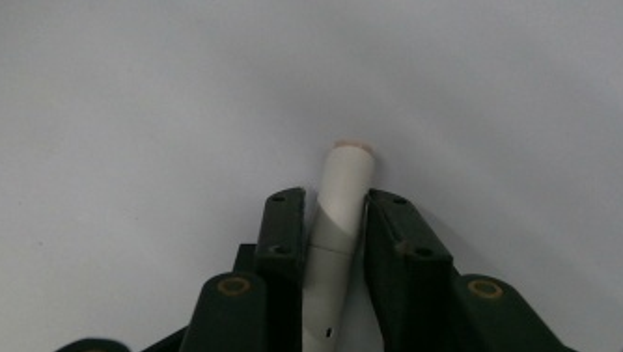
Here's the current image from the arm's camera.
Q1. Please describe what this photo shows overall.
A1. A dark two-fingered gripper reaches in from the bottom of the view, over a plain pale surface. Between its fingers is a slim white cylindrical object with a light tan end. The rest of the surface looks empty apart from soft shadows.

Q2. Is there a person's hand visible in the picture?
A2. No, there is no person's hand in view.

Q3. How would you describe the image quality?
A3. Dim and slightly blurry

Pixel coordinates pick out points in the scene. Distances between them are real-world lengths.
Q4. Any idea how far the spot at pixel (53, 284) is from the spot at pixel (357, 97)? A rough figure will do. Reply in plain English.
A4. The distance from the spot at pixel (53, 284) to the spot at pixel (357, 97) is 4 inches.

